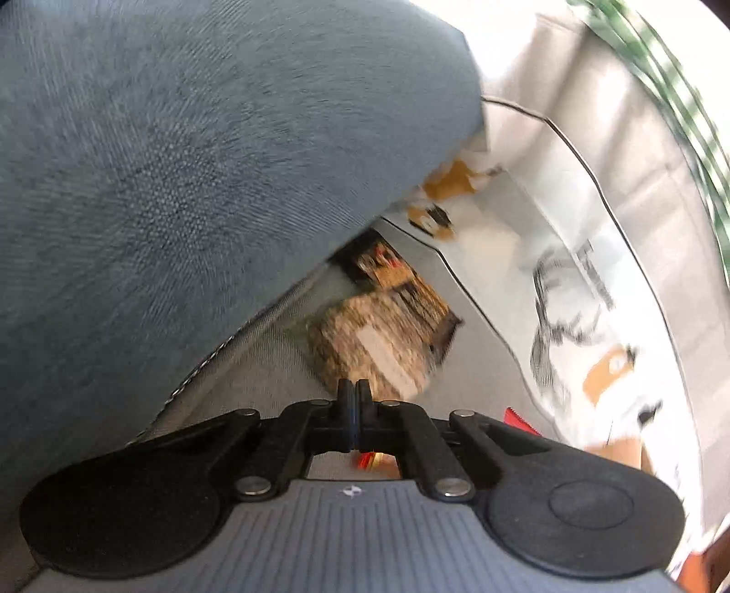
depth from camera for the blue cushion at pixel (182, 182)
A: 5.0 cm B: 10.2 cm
A: 5.0 cm
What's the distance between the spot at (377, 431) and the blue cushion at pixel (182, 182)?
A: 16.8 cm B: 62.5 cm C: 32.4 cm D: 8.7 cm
D: 8.7 cm
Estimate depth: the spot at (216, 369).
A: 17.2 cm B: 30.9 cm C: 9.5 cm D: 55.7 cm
A: 17.2 cm
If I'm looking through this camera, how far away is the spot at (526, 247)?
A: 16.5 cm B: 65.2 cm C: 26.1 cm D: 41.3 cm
D: 41.3 cm
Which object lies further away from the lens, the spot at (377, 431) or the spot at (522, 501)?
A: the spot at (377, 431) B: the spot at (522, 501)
A: the spot at (377, 431)
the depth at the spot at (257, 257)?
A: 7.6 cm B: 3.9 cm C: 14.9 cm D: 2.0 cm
A: 7.6 cm
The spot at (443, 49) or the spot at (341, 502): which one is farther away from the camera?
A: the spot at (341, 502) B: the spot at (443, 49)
B: the spot at (443, 49)
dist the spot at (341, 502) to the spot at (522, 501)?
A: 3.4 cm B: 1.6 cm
A: 3.4 cm
